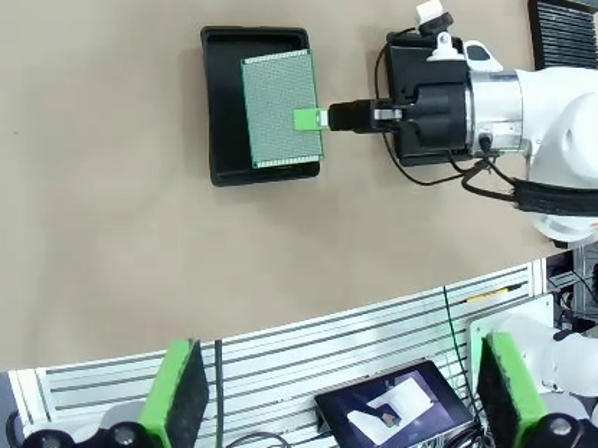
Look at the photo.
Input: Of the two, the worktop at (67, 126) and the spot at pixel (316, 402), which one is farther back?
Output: spot at pixel (316, 402)
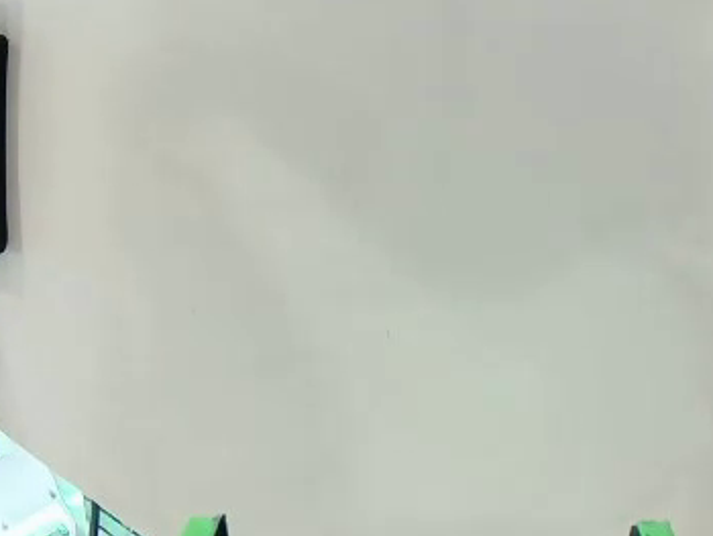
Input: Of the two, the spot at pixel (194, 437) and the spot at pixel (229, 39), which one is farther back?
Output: spot at pixel (194, 437)
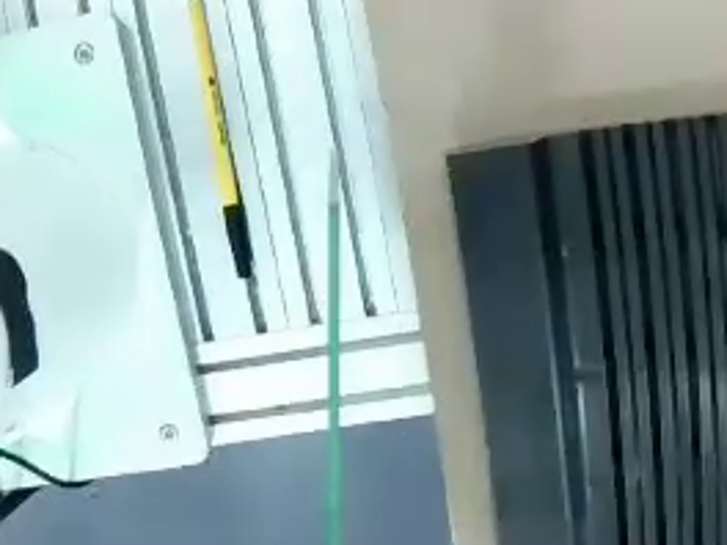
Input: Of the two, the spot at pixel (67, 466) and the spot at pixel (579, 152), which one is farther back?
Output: spot at pixel (67, 466)
